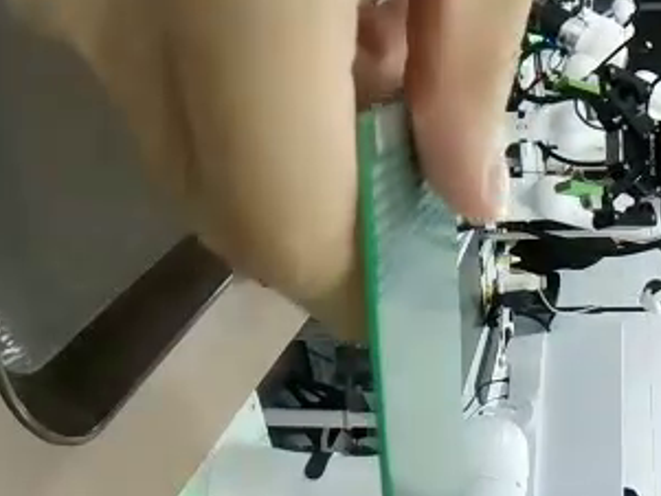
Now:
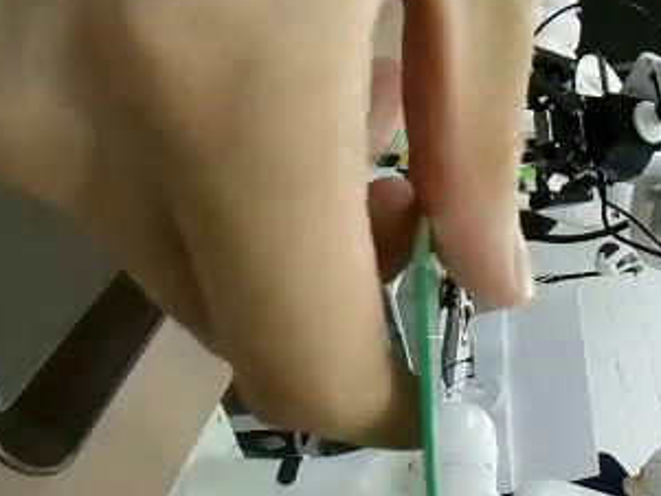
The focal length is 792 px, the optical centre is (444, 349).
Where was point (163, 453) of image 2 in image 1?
[194, 431]
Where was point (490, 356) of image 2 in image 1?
[526, 378]
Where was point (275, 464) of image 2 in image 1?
[304, 458]
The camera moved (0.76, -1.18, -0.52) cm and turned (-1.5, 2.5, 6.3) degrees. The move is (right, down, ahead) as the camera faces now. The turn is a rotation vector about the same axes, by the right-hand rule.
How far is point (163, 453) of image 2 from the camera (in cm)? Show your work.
Same point in image 1: (194, 431)
Lens distortion: too large to triangulate
Estimated depth ≈ 70.3 cm
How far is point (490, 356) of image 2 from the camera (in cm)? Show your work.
Same point in image 1: (526, 378)
Lens distortion: small
Corrected for the turn = (526, 378) rotated by (1.5, -2.5, -6.3) degrees = (493, 350)
Disparity in y = 350 - 356 = -6 px, too small to triangulate
Estimated depth ≈ 244.5 cm
